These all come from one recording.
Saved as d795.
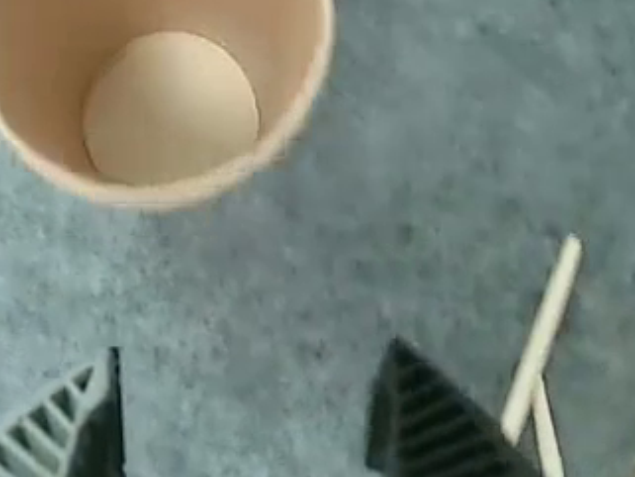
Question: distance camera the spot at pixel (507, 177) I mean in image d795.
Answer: approx. 0.280 m

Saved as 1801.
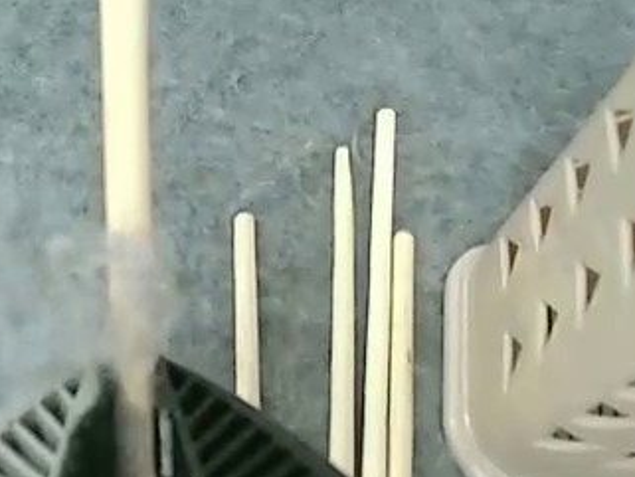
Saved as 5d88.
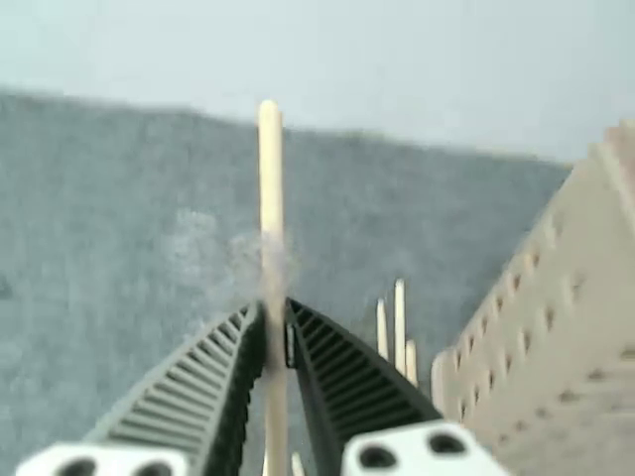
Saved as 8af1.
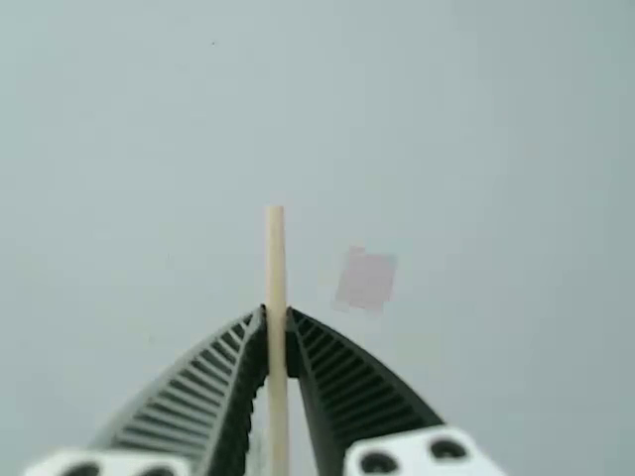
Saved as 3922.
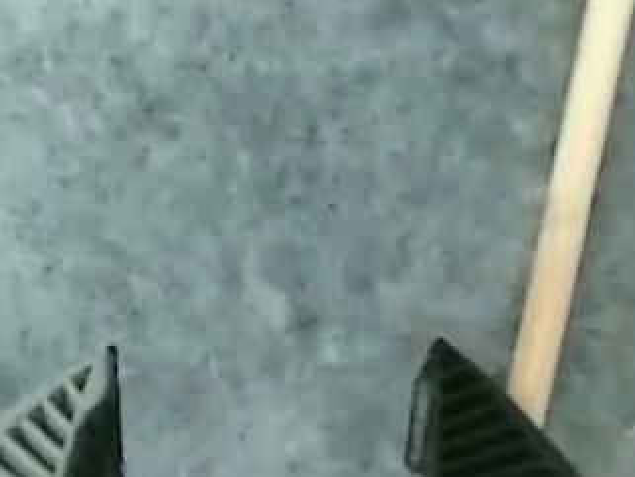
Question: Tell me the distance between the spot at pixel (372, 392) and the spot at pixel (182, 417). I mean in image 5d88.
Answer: approx. 0.038 m

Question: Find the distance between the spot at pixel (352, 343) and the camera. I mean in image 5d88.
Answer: approx. 0.110 m

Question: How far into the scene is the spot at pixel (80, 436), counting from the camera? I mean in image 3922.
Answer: approx. 0.106 m

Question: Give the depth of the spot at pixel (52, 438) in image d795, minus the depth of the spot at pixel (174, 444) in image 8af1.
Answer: 0.032 m

